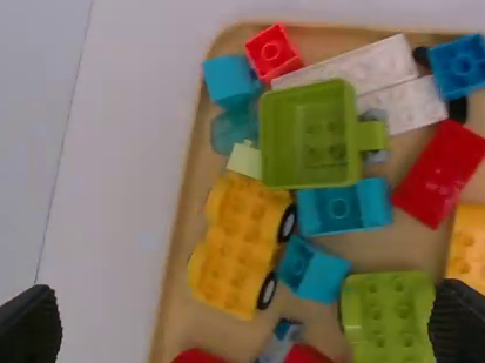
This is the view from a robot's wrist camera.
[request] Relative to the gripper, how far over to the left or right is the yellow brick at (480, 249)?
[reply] From here, 14.0 centimetres to the right.
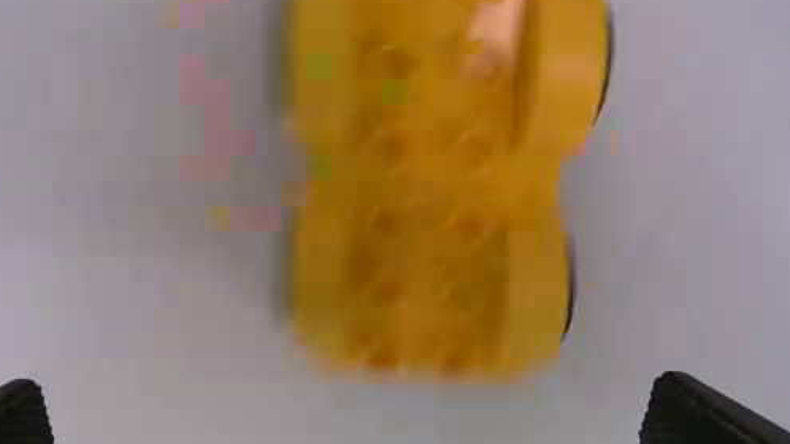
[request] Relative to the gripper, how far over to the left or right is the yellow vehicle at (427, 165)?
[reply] From here, 1.5 centimetres to the right.
